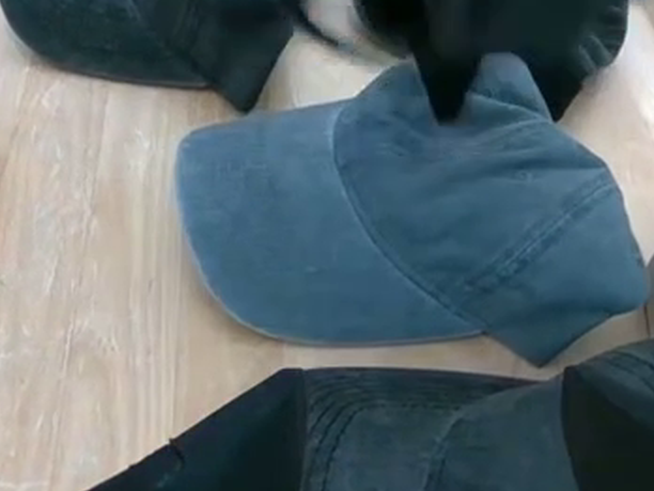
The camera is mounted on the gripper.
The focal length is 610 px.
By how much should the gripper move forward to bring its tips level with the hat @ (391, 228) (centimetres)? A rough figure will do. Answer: 15
